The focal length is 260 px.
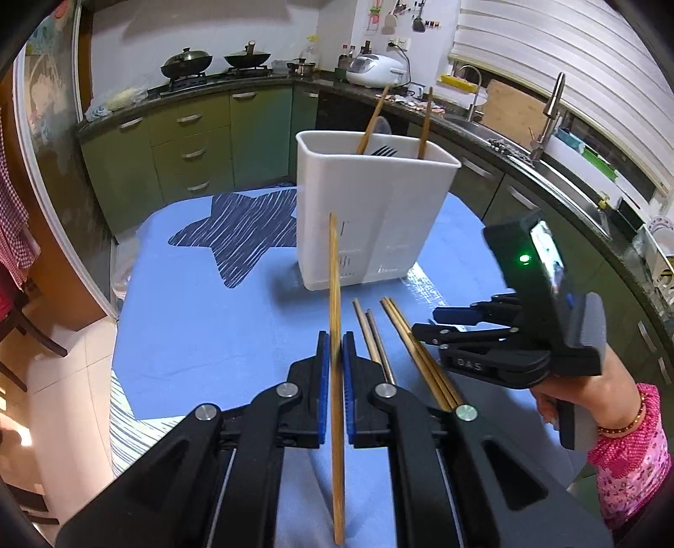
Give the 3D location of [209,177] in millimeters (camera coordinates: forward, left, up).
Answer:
(1384, 768, 610)

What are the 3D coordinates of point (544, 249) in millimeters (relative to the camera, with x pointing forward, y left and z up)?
(123, -133, 17)

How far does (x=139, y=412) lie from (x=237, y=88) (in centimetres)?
150.5

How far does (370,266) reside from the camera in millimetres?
278

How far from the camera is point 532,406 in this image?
20.7cm

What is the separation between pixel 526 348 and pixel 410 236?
16.3 centimetres

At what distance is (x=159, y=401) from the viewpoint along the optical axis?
0.18 metres

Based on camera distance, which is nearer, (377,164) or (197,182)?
(377,164)

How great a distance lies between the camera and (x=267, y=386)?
211 mm

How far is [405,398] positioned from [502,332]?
13.1 cm

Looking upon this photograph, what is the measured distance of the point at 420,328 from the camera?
239mm

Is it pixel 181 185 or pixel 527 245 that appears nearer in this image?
pixel 527 245

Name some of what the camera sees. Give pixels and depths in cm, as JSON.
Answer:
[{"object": "fork", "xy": [381, 150], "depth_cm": 22.8}, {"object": "bin", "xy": [370, 210], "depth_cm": 21.7}, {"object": "table", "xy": [202, 320], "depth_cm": 24.4}]

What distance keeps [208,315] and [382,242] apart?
195 mm

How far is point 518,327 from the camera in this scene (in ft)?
0.48

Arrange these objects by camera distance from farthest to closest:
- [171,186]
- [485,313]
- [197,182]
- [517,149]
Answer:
[197,182] > [171,186] > [517,149] > [485,313]

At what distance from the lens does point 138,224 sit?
1.26 metres

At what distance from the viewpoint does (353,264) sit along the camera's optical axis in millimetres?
269
